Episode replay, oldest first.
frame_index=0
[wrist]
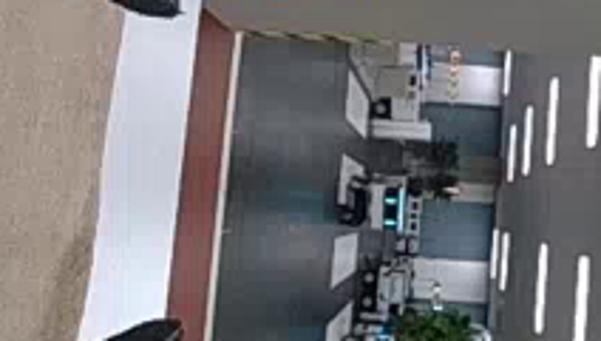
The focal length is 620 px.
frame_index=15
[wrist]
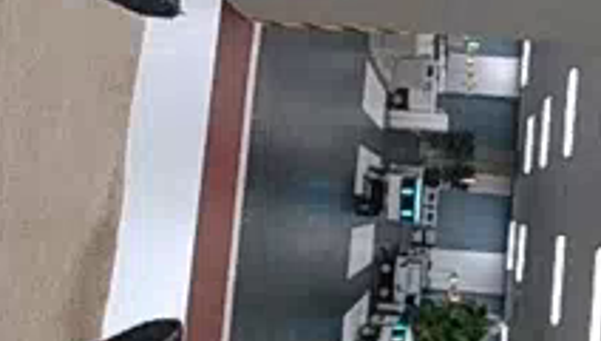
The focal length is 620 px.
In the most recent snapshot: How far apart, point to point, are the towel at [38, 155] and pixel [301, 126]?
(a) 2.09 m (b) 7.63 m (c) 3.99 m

(c)

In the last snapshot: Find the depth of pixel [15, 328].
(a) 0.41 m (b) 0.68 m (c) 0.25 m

(a)

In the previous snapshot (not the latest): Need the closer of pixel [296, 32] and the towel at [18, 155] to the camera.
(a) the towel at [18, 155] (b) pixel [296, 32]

(a)

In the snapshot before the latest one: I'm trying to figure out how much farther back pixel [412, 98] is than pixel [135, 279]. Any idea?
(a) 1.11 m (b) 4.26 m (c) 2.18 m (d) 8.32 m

(d)

